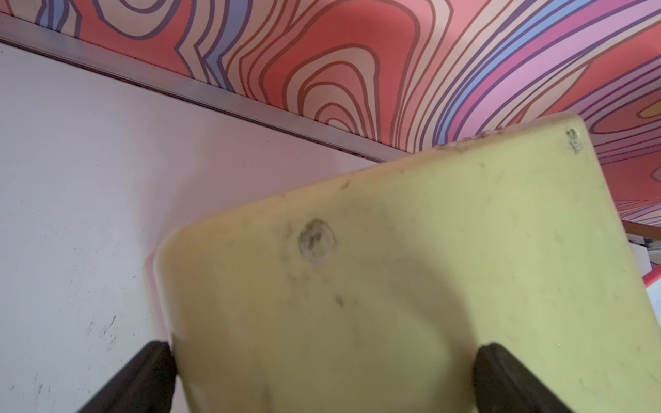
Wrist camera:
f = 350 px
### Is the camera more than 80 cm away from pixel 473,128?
Nope

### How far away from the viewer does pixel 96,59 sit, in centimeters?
28.6

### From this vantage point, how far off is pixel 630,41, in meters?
0.266

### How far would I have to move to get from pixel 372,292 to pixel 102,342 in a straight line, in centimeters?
23.7

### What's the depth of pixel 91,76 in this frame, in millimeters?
275

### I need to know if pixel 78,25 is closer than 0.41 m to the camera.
Yep

